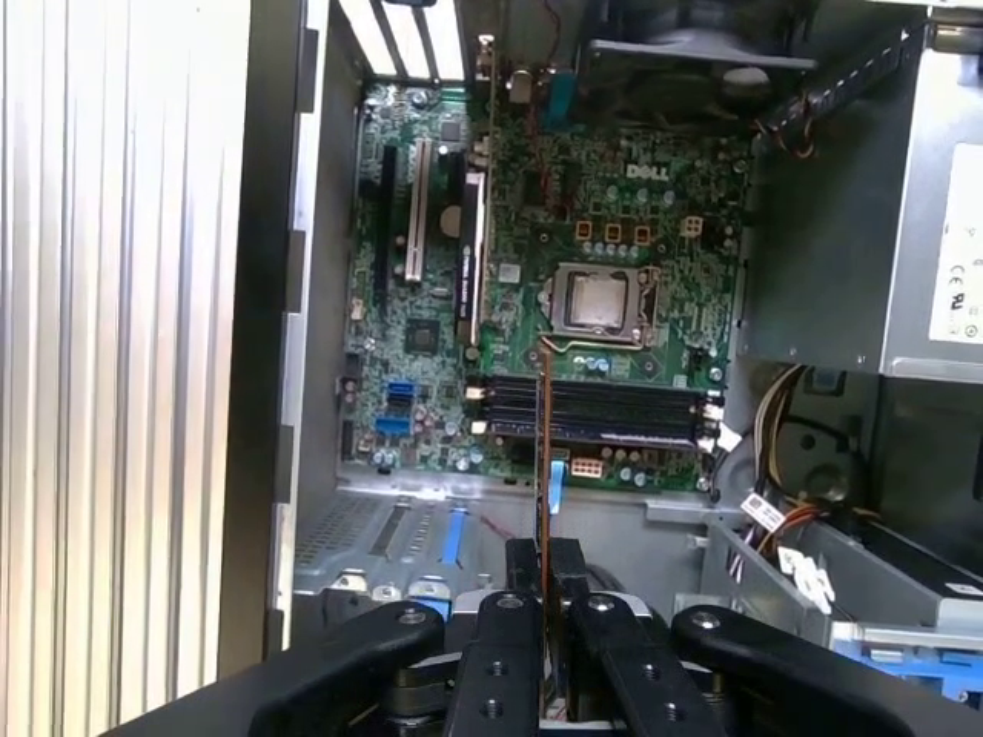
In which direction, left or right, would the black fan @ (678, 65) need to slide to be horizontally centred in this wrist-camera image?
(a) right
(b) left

b

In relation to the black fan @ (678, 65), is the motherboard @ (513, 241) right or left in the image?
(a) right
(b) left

b

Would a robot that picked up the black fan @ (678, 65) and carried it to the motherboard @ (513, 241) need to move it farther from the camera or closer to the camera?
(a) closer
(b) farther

b

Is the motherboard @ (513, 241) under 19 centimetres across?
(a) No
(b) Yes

a

